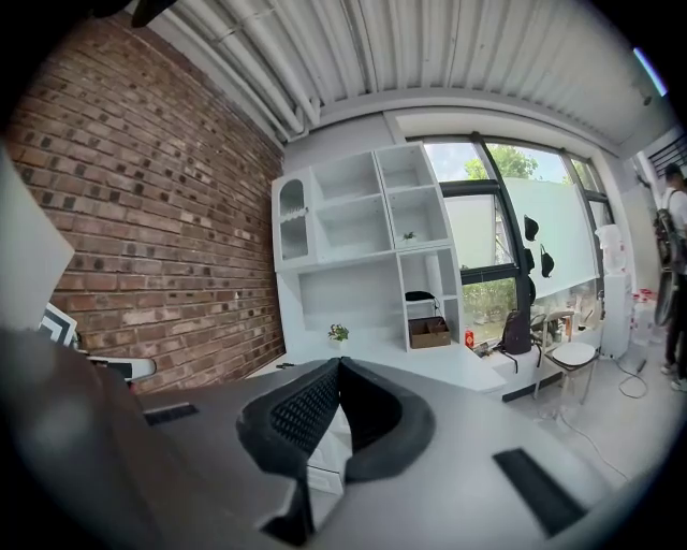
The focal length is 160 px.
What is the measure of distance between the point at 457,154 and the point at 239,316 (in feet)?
7.720

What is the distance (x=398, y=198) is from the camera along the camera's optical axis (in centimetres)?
81.5

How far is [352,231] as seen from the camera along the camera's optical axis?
3.480 feet

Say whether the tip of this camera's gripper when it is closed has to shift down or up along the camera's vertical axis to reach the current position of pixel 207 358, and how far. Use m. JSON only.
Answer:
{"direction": "down", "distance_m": 0.294}

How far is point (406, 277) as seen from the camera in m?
1.027

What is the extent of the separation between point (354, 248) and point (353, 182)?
1.611ft

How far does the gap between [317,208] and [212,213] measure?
55.5cm

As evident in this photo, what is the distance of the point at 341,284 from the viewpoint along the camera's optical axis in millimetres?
1160

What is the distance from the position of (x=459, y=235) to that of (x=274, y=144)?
189.1 centimetres

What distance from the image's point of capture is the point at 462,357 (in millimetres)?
541

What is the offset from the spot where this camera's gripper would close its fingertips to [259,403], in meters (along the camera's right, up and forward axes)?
(-0.029, -0.001, -0.052)

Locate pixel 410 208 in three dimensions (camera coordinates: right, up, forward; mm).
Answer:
(432, 444, 954)

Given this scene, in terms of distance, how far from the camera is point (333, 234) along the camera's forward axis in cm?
109.4

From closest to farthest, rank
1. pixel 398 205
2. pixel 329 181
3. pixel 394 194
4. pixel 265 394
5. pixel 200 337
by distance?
pixel 265 394 → pixel 200 337 → pixel 394 194 → pixel 398 205 → pixel 329 181

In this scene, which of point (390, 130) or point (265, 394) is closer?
point (265, 394)

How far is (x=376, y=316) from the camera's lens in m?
1.088

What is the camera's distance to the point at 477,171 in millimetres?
1198

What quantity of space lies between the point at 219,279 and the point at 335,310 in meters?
0.767

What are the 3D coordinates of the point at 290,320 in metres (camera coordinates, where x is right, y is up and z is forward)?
(-0.335, -0.270, 0.977)

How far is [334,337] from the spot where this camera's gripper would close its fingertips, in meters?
0.828

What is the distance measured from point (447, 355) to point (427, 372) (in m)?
0.160

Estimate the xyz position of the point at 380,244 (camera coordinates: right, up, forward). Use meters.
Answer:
(0.237, 0.214, 1.010)

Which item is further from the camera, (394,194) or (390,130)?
(390,130)

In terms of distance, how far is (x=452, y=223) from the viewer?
1.294 metres

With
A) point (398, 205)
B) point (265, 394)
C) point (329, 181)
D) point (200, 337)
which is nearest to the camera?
point (265, 394)

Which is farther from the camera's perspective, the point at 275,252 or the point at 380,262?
the point at 380,262

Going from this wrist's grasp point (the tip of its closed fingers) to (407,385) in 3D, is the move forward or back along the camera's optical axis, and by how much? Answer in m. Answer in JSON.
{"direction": "back", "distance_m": 0.035}
